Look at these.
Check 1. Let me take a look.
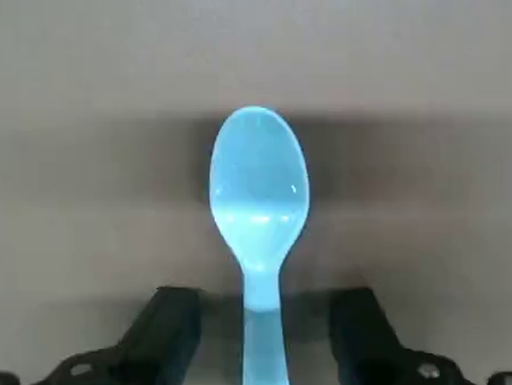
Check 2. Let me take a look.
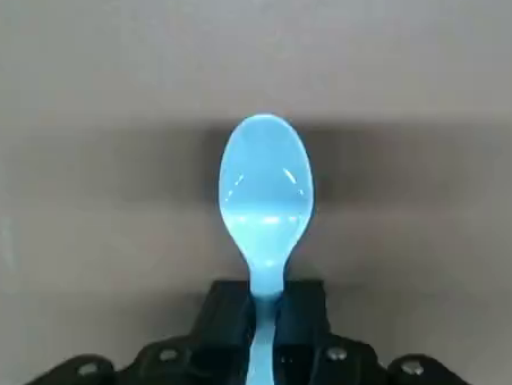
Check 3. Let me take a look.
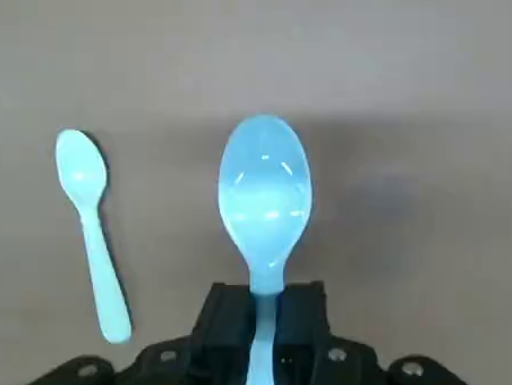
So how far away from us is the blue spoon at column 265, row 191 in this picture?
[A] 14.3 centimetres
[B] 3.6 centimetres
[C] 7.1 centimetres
[A] 14.3 centimetres
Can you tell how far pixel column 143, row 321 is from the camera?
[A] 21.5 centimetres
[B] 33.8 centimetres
[B] 33.8 centimetres
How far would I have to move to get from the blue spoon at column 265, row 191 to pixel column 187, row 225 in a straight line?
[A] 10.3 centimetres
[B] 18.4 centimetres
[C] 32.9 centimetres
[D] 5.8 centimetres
[B] 18.4 centimetres
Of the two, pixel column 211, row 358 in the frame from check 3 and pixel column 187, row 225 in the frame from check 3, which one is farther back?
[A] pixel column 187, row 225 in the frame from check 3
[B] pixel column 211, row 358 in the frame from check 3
[A] pixel column 187, row 225 in the frame from check 3
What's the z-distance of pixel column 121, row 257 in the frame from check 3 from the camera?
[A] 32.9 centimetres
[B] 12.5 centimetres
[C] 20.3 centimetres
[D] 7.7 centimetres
[A] 32.9 centimetres
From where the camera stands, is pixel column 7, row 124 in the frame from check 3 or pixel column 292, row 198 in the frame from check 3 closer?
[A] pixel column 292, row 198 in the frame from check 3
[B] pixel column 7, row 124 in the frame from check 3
[A] pixel column 292, row 198 in the frame from check 3
